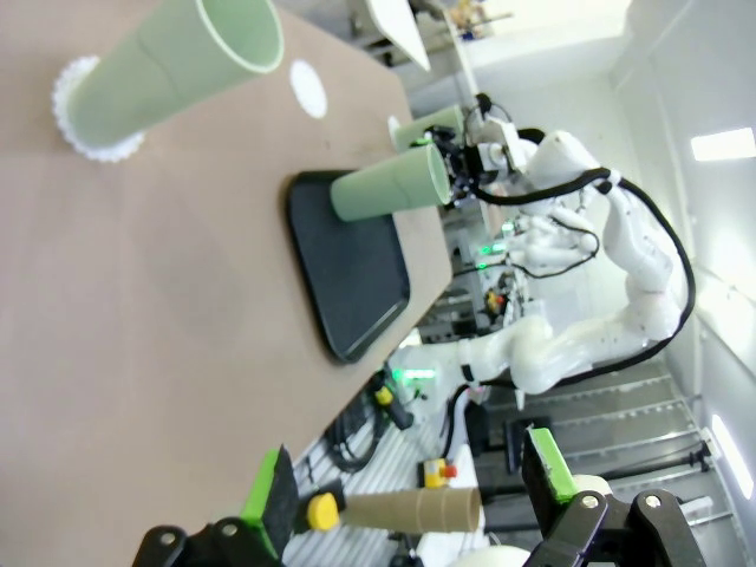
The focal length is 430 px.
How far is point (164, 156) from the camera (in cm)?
34.2
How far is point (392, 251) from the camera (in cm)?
79.8
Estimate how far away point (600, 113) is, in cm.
379.6
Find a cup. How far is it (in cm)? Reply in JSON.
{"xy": [410, 180], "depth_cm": 55.3}
